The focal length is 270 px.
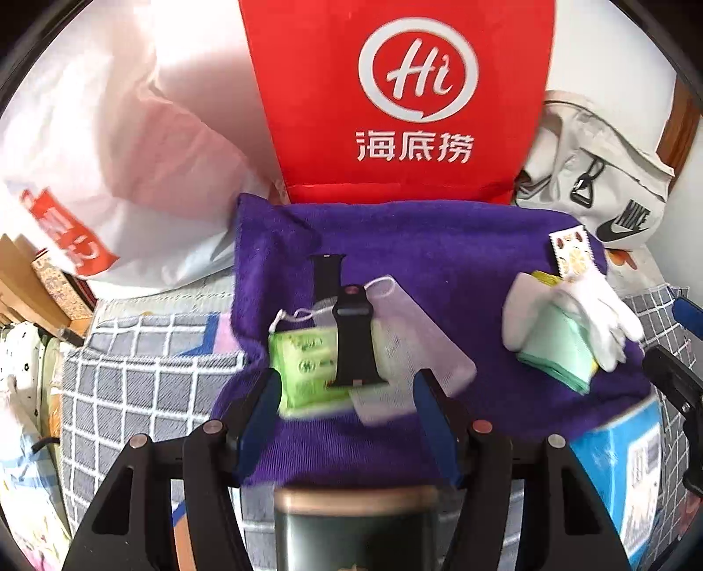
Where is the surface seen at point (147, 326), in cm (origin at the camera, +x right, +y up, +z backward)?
(-19.2, -2.0, -20.8)

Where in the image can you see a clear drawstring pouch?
(418, 343)

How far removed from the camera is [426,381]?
0.10 meters

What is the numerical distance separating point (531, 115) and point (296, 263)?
0.797 feet

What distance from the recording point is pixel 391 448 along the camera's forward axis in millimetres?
140

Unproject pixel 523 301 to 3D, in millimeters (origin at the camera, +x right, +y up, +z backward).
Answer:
(122, 2, -159)

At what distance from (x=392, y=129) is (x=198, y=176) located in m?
0.15

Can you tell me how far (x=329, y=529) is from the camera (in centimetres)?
8.9

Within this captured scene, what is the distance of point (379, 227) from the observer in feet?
0.77

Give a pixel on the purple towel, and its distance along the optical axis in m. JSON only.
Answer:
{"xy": [440, 250], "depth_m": 0.233}

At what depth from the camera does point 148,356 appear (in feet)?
0.64

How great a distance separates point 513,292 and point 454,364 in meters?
0.07

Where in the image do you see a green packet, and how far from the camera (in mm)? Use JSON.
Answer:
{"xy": [303, 364], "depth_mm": 156}

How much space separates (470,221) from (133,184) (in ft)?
0.89

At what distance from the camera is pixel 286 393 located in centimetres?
14.9

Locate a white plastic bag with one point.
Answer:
(110, 153)

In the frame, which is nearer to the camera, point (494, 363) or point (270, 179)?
point (494, 363)

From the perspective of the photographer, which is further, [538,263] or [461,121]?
[538,263]

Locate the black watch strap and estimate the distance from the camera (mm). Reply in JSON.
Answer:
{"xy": [351, 337], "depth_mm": 168}

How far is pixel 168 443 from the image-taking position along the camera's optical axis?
6.6 centimetres

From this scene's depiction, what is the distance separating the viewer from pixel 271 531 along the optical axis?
0.13 metres

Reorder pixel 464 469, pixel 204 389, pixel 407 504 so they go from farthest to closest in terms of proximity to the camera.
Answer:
1. pixel 204 389
2. pixel 407 504
3. pixel 464 469
